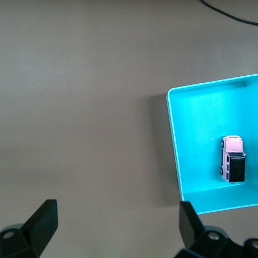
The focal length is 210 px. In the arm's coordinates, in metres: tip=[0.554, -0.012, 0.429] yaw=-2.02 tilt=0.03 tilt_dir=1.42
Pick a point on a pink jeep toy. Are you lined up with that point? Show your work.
Pink jeep toy: pixel (232, 158)
Where the gripper would land: (132, 132)
Offset right in the image ≈ 0.251 m
Offset up in the image ≈ -0.059 m
Image right, in the arm's axes = (cos(yaw), sin(yaw)) = (cos(-2.02), sin(-2.02)) = (-0.434, -0.901)
Image up, in the arm's axes = (-sin(yaw), cos(yaw)) = (0.901, -0.434)
Move = offset right × image right + offset up × image up = 0.251 × (-0.434, -0.901) + (-0.059) × (0.901, -0.434) = (-0.162, -0.201) m
Goal = tip + move = (0.554, -0.012) + (-0.162, -0.201) = (0.392, -0.213) m
Distance to move = √((-0.162)² + (-0.201)²) = 0.258 m
Lined up (within 0.02 m)? 0.258 ≥ 0.02, so no
